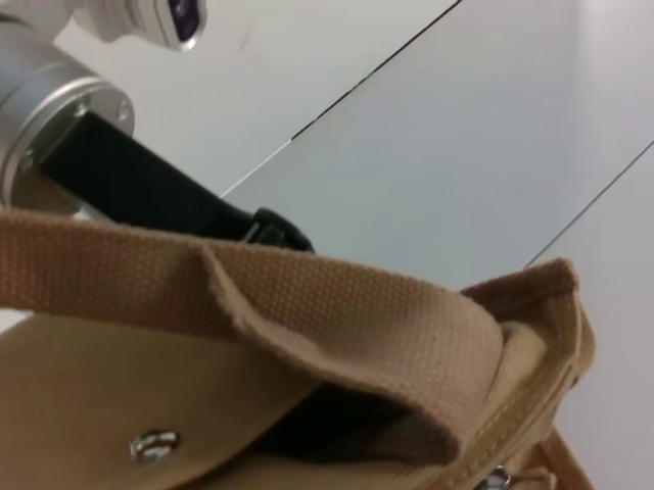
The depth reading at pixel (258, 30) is 78.2 cm.
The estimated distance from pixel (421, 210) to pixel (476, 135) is 13.3 cm.
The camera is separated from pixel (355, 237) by 75.8 cm.
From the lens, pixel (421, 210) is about 75.1 cm away.
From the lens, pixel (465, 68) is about 87.5 cm away.
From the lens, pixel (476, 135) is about 79.5 cm away.
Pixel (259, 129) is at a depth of 84.7 cm.
